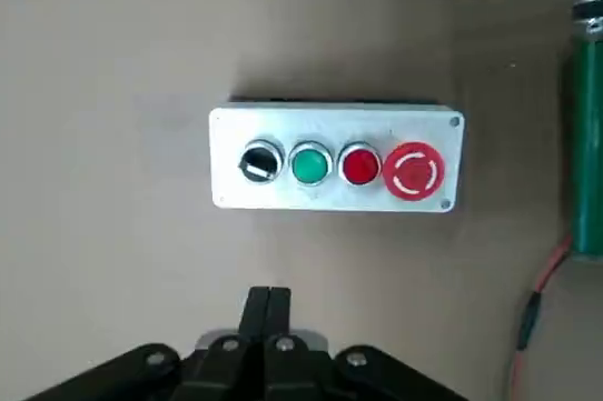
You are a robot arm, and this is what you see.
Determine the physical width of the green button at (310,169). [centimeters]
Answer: That'd be about 2.3 centimeters.
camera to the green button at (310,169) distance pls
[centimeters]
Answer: Maybe 28.5 centimeters.
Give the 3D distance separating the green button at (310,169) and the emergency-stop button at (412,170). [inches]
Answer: Looks like 2.5 inches.
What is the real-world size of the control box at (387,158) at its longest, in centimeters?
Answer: I'd guess 16.8 centimeters.
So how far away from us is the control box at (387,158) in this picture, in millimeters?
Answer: Estimated at 274 millimeters.
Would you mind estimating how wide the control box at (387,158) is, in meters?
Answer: That'd be about 0.073 meters.
